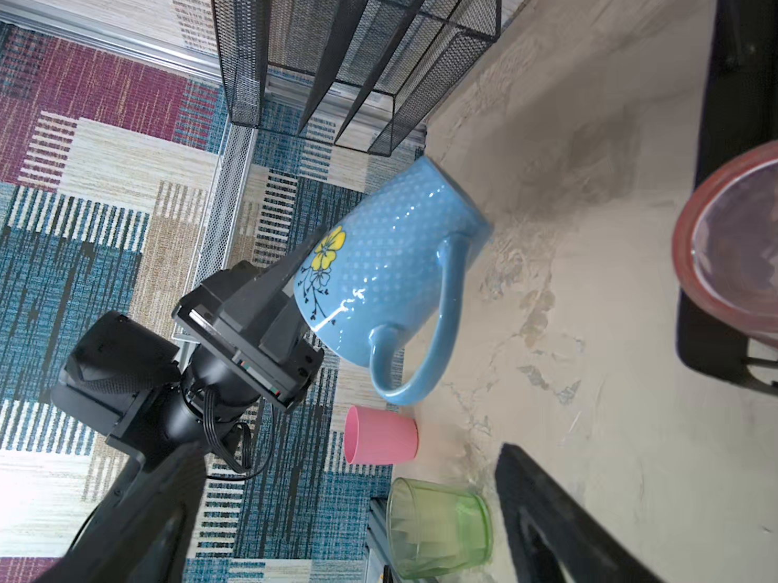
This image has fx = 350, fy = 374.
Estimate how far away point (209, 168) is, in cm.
70.3
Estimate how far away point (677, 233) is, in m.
0.147
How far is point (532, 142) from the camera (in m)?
0.420
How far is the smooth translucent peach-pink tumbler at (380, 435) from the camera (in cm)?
57.2
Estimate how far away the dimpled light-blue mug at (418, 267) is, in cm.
15.2
